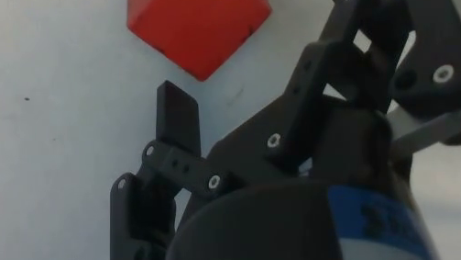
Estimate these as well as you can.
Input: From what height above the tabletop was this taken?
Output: The camera is at 11.0 inches.
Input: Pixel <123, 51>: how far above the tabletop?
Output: Its height is 0.0 inches.
